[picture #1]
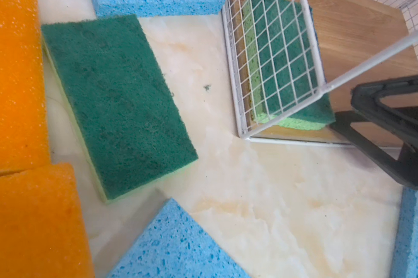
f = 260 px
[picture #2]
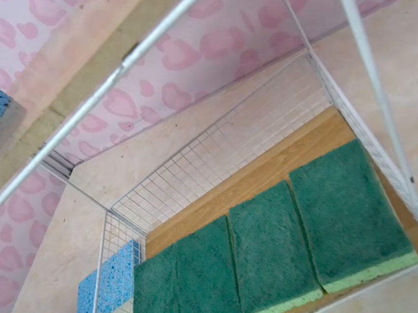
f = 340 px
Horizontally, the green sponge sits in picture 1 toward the left.
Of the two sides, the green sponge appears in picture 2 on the right.
